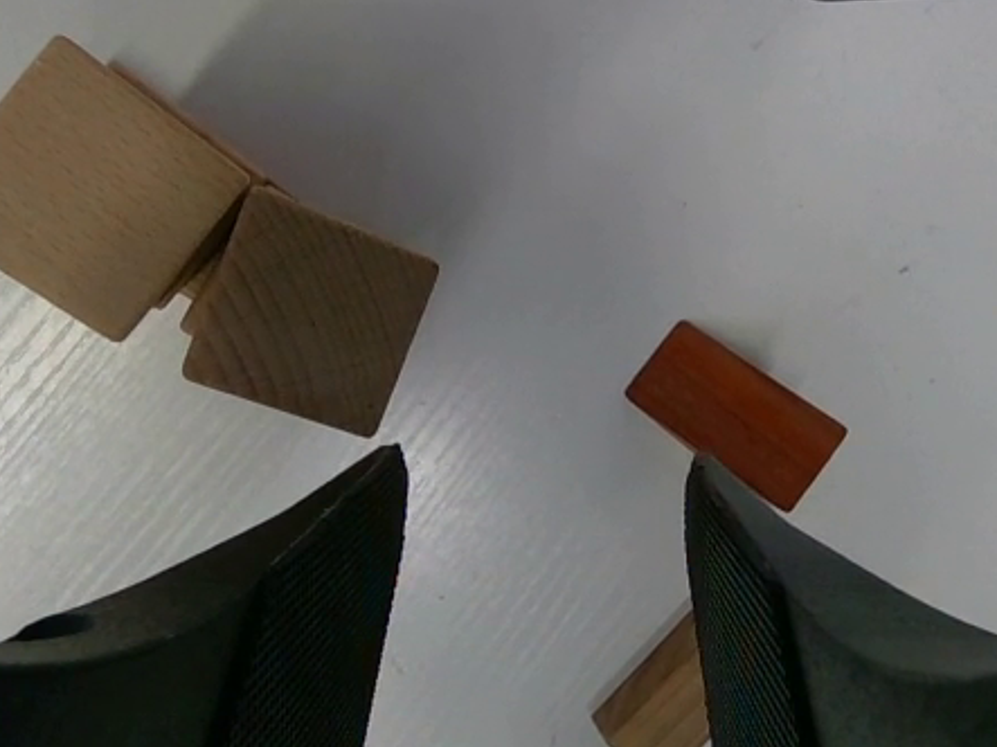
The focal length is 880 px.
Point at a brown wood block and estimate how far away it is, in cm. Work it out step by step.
Location: (705, 394)
Edge pixels: (651, 360), (818, 471)
Size in the image = sqrt((818 - 651)^2 + (471 - 360)^2) = 201 px
Real size: about 5.8 cm
Distance = focal length * real size / size in the image = 880 * 5.8 / 201 = 25.4 cm
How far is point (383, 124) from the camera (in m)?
0.23
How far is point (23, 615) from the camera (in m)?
0.22
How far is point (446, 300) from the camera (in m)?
0.24
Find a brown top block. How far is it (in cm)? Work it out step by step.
Location: (79, 187)
Edge pixels: (17, 280), (153, 104)
Size in the image = sqrt((153 - 17)^2 + (280 - 104)^2) = 222 px
Real size: about 3.0 cm
Distance = focal length * real size / size in the image = 880 * 3.0 / 222 = 11.9 cm
